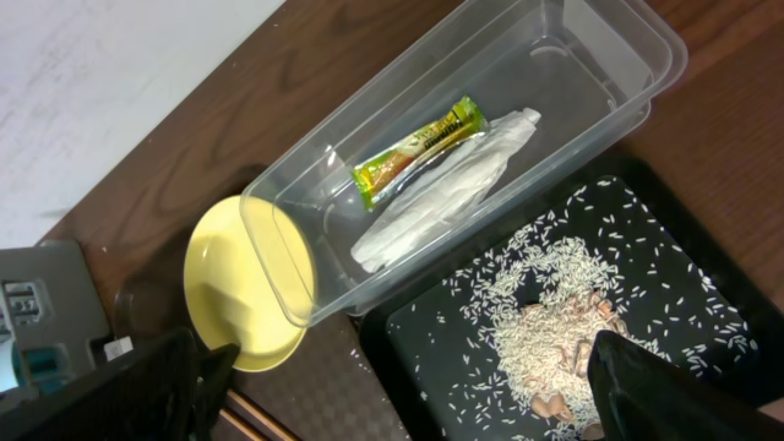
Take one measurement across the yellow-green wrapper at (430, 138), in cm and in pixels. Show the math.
Real span ≈ 13.3 cm
Opposite edges: (358, 191), (476, 106)
Span in pixels = √((476 − 358)² + (191 − 106)²) = 145 px
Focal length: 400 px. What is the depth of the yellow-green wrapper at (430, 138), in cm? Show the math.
Distance = focal length × real span ÷ span in pixels = 400 × 13.3 ÷ 145 = 36.7 cm
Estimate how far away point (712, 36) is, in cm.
30.7
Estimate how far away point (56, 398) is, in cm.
6.2
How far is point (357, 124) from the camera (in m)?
0.340
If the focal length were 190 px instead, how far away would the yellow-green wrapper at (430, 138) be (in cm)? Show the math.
Distance = focal length × real span ÷ span in pixels = 190 × 13.3 ÷ 145 = 17.4 cm
